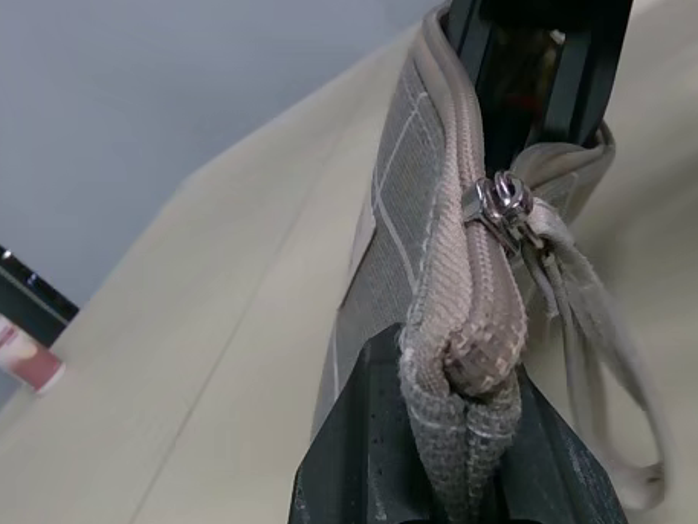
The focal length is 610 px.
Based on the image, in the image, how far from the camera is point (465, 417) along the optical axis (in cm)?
6.2

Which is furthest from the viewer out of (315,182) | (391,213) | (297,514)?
(315,182)

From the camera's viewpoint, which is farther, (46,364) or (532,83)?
(46,364)

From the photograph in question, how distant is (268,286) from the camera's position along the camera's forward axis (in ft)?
1.24

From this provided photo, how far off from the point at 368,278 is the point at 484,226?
0.07 m

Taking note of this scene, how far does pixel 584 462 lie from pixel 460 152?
52mm

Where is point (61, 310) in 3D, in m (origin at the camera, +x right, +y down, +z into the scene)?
(-0.400, 0.069, 0.846)

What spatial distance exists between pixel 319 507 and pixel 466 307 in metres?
0.03

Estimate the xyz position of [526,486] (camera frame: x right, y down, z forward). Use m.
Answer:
(0.018, 0.023, 0.059)

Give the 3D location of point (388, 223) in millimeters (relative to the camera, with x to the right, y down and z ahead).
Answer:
(9, -9, 138)

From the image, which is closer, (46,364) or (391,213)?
(391,213)

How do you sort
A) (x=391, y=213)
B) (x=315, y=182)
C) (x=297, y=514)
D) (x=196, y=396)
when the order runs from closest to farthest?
(x=297, y=514)
(x=391, y=213)
(x=196, y=396)
(x=315, y=182)

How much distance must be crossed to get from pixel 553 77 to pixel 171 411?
27.1cm

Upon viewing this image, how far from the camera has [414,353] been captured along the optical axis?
0.211ft

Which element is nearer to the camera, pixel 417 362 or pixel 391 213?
pixel 417 362

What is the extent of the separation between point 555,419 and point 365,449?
0.073 feet

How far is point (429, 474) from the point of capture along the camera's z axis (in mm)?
62

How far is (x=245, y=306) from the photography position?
0.38m

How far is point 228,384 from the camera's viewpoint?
31.6 cm

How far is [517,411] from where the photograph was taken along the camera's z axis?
0.06 meters

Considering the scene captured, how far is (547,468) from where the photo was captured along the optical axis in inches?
2.41

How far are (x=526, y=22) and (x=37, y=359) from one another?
0.52m

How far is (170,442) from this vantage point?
1.008ft
